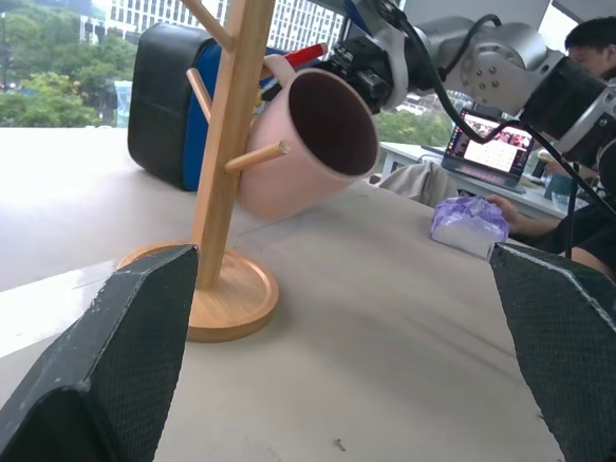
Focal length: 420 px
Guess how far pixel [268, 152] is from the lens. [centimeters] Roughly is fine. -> 23 centimeters
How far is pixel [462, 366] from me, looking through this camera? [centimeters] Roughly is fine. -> 32 centimeters
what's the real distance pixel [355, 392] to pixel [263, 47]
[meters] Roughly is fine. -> 0.21 meters
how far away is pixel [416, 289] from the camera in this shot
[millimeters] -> 423 millimeters
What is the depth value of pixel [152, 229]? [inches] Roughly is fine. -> 15 inches
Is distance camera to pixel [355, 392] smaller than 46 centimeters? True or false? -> true
